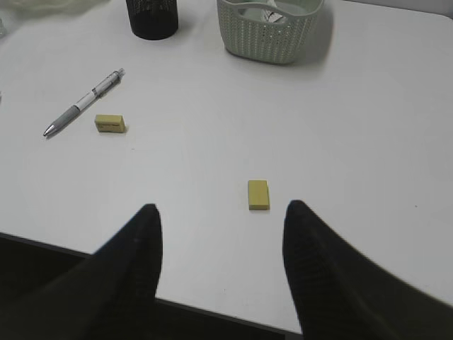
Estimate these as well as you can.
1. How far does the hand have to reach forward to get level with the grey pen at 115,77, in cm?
Looks like 39.6 cm.
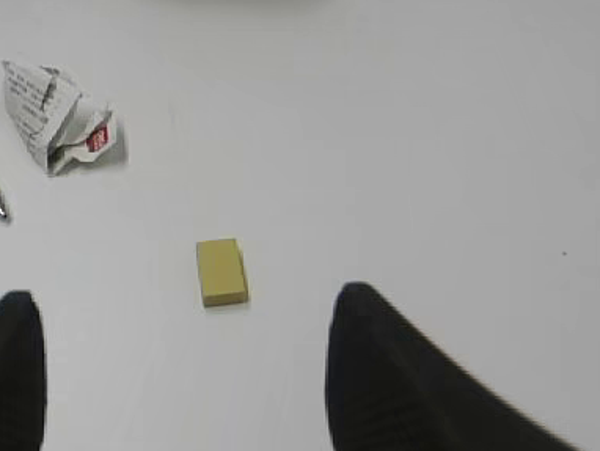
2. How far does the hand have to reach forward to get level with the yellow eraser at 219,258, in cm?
Looks like 23.2 cm.
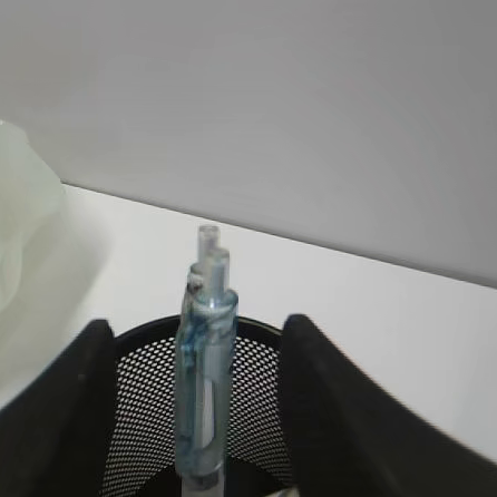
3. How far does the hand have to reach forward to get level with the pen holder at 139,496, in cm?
Looks like 4.1 cm.
